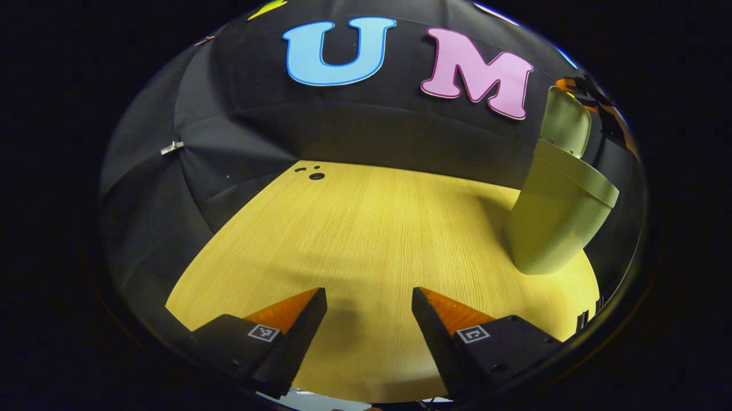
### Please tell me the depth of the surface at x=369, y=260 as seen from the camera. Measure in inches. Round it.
13 inches

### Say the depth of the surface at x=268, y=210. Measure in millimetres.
428 millimetres

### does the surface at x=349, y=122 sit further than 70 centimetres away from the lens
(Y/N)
N

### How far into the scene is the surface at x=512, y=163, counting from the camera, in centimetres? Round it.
49 centimetres

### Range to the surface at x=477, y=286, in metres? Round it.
0.26 metres

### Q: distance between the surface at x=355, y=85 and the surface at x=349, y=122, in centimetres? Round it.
14 centimetres

